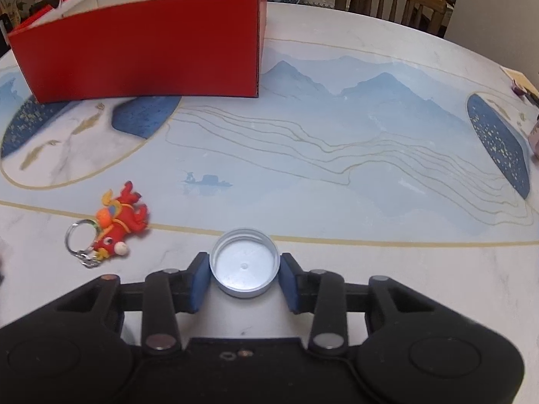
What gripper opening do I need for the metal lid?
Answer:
Maybe 3.6cm.
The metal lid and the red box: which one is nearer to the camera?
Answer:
The metal lid sits closer.
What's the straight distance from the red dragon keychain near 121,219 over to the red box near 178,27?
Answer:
About 16.0cm apart.
